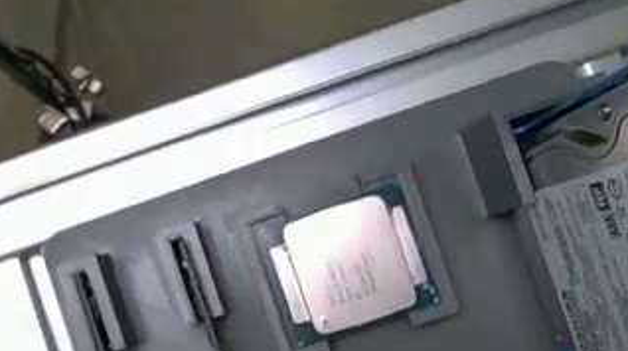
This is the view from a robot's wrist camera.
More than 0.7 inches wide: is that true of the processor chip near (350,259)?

Yep

